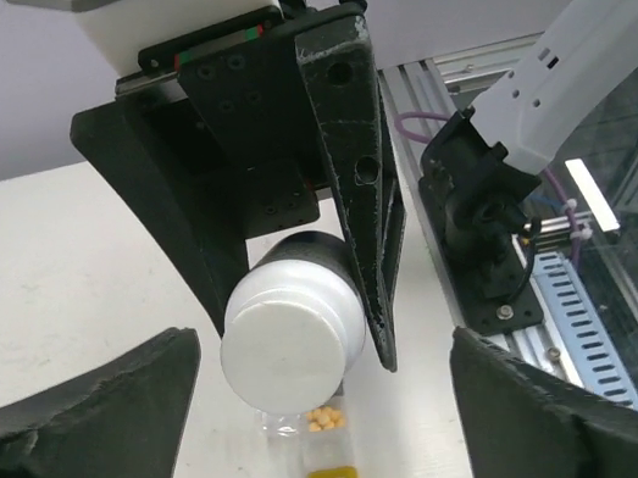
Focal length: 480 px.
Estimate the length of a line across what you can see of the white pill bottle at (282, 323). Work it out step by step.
Actual size ≈ 4.8 cm
Edge pixels: (225, 323), (365, 323)
Size in pixels = 365 − 225 = 140 px
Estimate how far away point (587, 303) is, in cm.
44.2
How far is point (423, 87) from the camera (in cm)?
62.3
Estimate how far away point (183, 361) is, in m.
0.139
